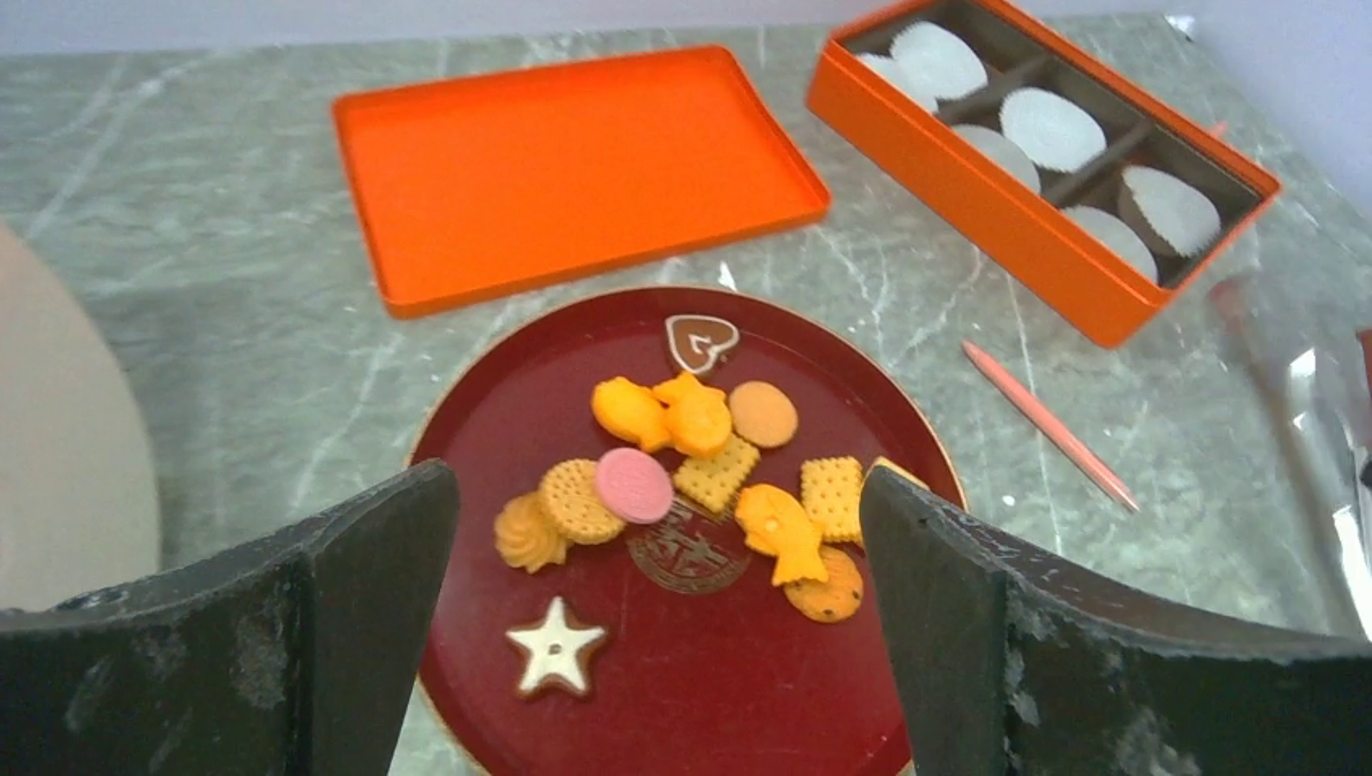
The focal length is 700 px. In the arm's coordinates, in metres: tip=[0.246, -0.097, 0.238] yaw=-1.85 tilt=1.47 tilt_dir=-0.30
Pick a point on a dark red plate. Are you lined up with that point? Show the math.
Dark red plate: at (740, 687)
Where the gripper would land if lowered straight down: (604, 681)
Offset right in the image ~ 0.066 m
Offset up in the image ~ 0.000 m
Image right, in the arm's axes = (cos(yaw), sin(yaw)) = (cos(-1.85), sin(-1.85)) = (-0.276, -0.961)
Image up, in the arm's axes = (-sin(yaw), cos(yaw)) = (0.961, -0.276)
Move = offset right * image right + offset up * image up = 0.066 * (-0.276, -0.961) + 0.000 * (0.961, -0.276) = (-0.018, -0.063) m
New position = tip + move = (0.246, -0.097) + (-0.018, -0.063) = (0.228, -0.160) m
Length of the move = sqrt((-0.018)**2 + (-0.063)**2) = 0.066 m
Lined up (within 0.02 m)? 0.066 >= 0.02, so no
